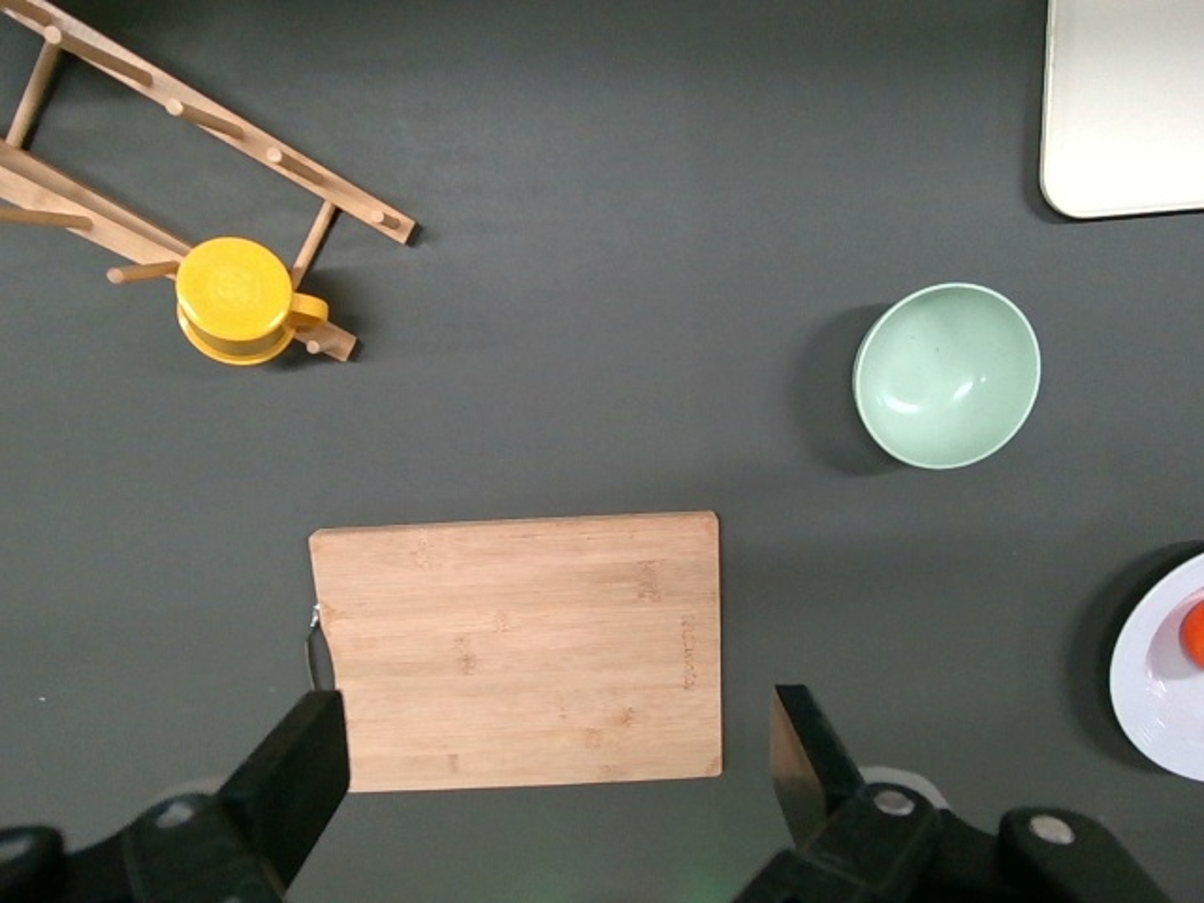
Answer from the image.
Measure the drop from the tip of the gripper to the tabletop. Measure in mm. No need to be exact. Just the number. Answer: 429
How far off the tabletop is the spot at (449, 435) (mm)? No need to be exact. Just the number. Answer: 0
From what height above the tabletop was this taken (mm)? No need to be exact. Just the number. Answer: 576
